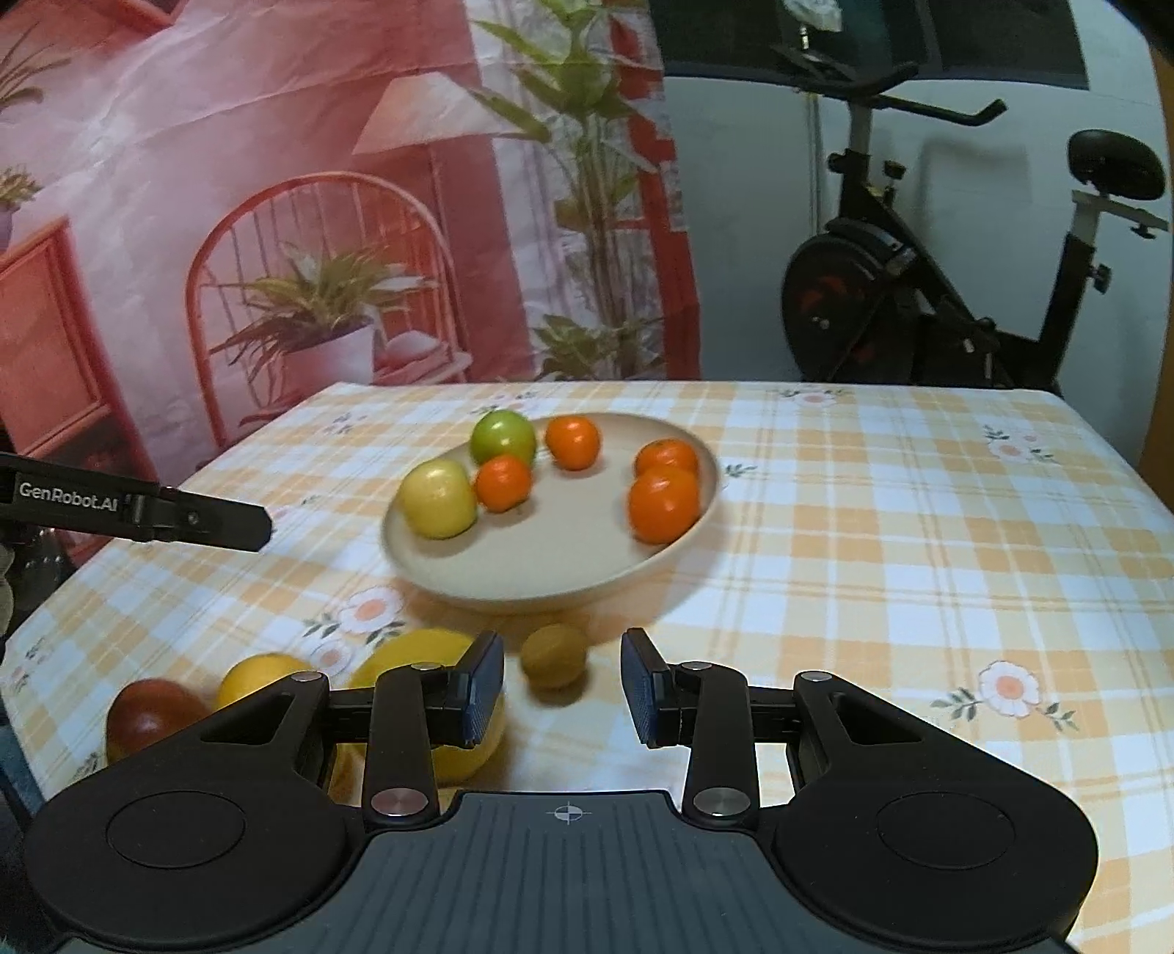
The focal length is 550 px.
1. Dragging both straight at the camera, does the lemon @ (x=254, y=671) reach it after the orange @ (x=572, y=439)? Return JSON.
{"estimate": "no"}
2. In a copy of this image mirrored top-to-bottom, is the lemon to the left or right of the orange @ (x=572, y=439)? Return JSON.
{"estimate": "left"}
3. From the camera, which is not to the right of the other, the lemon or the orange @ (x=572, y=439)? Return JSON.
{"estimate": "the lemon"}
